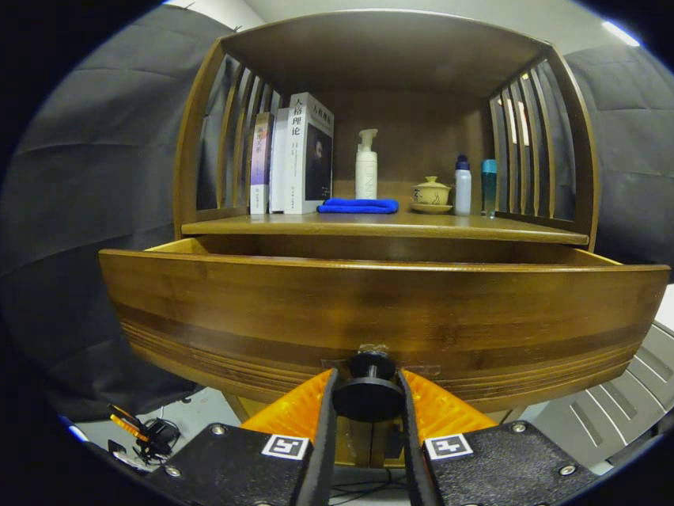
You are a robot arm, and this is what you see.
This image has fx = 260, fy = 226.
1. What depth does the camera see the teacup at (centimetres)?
Close to 44.9 cm.
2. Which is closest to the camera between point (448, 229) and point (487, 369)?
Point (487, 369), it seems.
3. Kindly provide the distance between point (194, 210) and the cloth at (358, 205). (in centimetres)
Roughly 27.3 cm in a straight line.
